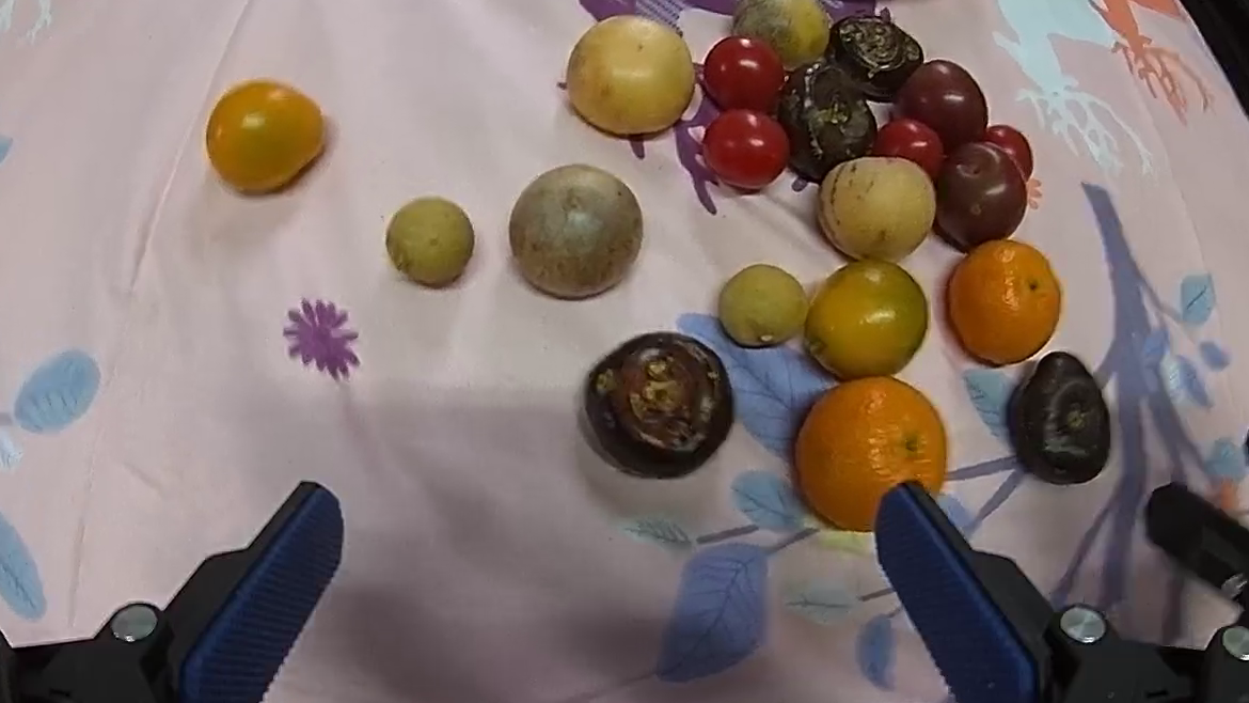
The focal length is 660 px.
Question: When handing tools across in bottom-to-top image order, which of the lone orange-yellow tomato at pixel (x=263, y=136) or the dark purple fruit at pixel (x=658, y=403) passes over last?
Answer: the lone orange-yellow tomato

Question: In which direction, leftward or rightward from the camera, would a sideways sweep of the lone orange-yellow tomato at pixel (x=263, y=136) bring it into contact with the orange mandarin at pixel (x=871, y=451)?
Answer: rightward

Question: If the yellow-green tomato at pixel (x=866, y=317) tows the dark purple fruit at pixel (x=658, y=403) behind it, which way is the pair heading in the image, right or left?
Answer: right

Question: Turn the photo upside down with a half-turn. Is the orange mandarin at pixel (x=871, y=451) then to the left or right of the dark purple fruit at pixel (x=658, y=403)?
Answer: left

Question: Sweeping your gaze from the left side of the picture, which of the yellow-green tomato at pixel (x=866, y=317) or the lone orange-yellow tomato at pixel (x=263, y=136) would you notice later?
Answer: the yellow-green tomato

